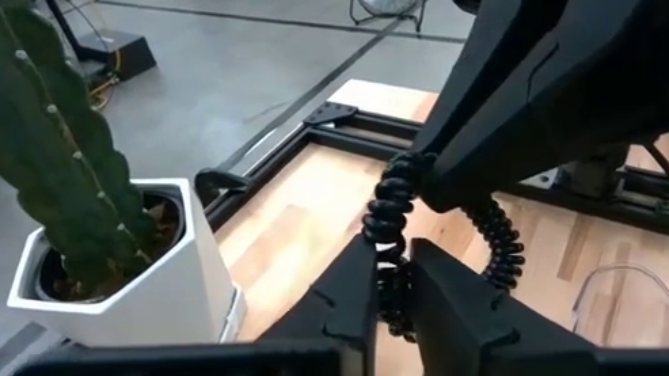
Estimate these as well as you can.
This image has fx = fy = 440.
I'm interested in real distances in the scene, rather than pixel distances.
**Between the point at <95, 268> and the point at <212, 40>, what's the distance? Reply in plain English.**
Close to 3.41 meters.

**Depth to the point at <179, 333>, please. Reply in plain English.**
0.35 meters, roughly.

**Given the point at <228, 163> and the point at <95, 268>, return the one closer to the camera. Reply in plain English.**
Pretty sure it's the point at <95, 268>.

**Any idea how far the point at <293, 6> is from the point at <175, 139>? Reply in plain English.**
Approximately 1.92 meters.

